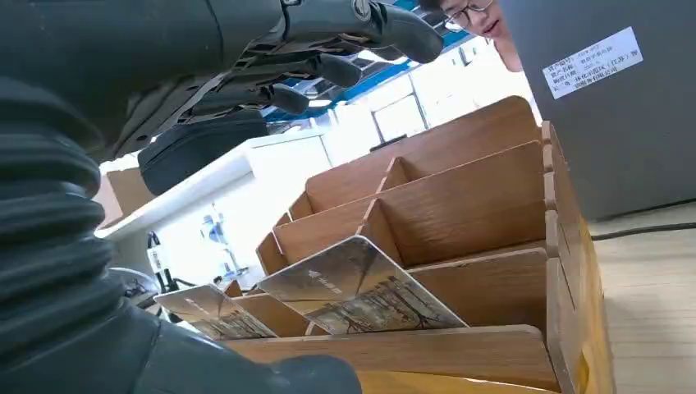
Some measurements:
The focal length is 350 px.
- depth to the spot at <511, 228>: 22.1 cm
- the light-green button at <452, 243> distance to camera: Light-green button not visible
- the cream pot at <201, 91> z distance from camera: Cream pot not found
- card pixel: <362, 287>
